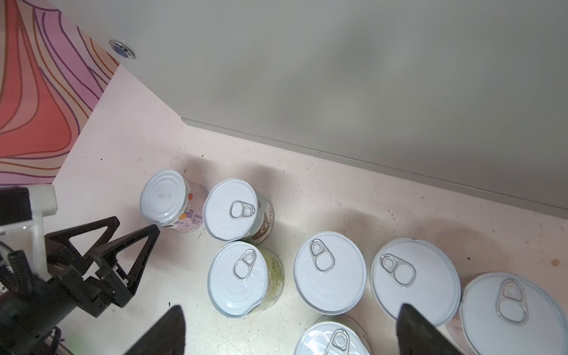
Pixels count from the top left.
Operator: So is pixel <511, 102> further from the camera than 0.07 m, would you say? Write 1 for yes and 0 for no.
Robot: 1
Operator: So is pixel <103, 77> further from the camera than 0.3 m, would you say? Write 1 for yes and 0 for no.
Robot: 1
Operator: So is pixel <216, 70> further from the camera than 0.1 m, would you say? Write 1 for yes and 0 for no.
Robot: 1
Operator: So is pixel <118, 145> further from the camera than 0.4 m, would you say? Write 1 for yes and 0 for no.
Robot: 1
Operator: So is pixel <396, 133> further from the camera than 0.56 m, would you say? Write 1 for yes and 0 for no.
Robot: 0
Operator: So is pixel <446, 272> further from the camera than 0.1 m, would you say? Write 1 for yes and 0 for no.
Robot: 1
